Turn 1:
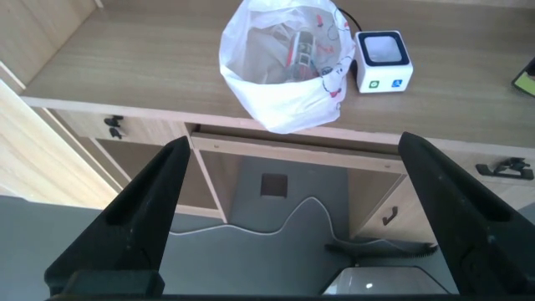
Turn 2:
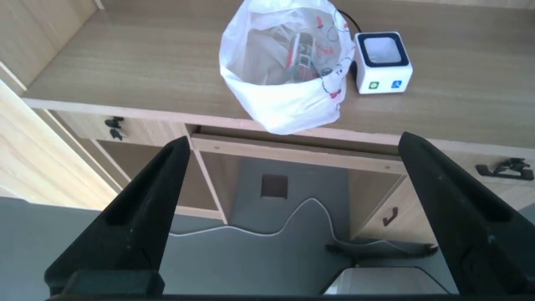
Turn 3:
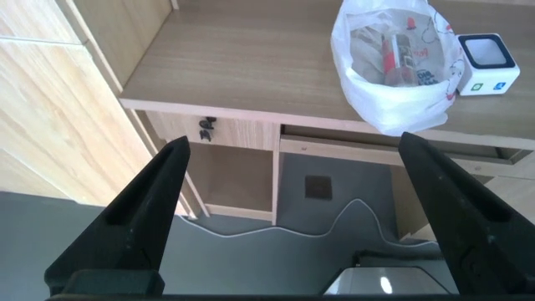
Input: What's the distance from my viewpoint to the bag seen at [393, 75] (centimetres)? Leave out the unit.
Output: 49.2
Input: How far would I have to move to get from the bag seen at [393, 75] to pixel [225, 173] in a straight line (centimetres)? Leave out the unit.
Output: 69.3
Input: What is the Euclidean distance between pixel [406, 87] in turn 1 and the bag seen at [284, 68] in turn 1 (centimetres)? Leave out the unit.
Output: 23.8
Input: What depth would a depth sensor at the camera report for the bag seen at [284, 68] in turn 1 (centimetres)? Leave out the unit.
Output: 51.9
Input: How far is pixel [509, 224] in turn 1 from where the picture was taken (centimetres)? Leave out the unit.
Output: 8.0
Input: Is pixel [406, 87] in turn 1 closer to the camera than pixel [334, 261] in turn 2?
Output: yep
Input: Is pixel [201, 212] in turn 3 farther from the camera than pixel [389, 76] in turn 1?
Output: yep
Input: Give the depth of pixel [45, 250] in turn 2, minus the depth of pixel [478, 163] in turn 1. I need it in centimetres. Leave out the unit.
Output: 48.7
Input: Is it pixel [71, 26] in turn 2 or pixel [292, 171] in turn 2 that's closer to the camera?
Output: pixel [71, 26] in turn 2
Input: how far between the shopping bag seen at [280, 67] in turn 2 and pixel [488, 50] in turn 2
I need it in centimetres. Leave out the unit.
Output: 46.4
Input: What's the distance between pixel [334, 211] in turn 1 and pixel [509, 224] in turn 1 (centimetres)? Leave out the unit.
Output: 103.7
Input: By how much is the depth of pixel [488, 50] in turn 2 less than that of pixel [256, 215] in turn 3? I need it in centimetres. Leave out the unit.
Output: 40.4
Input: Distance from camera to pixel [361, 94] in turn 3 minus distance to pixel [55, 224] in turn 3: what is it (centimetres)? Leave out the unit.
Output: -64.7
